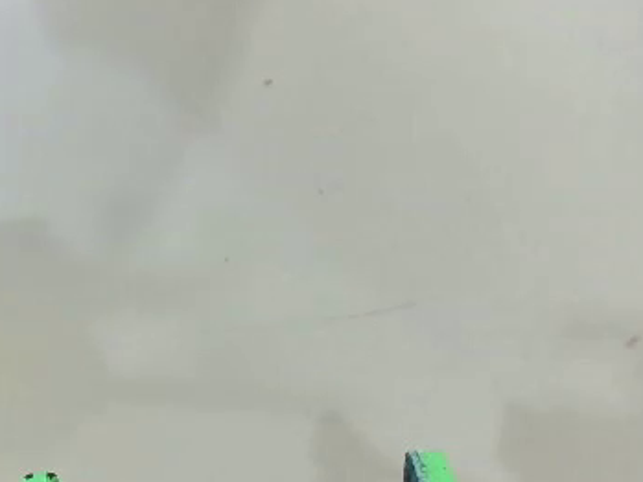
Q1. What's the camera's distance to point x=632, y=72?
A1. 25 centimeters

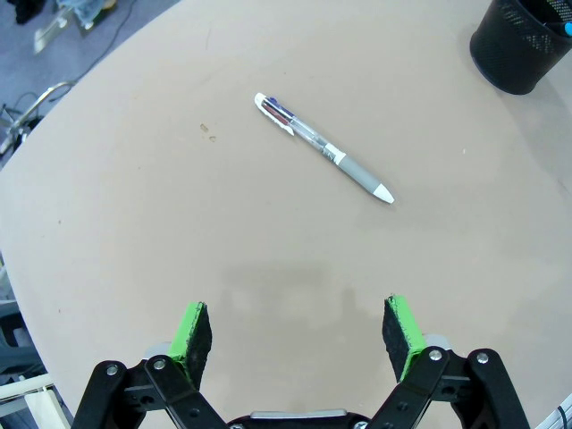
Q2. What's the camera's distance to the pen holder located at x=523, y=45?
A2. 17 centimeters

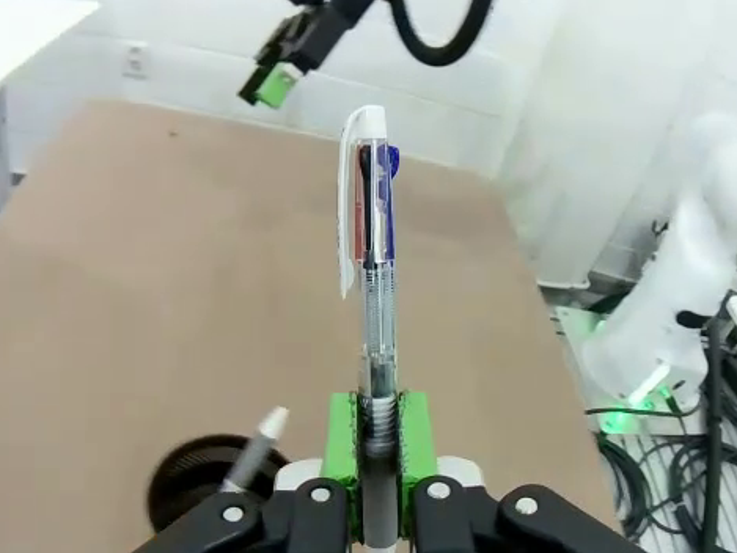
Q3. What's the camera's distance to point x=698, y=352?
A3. 69 centimeters

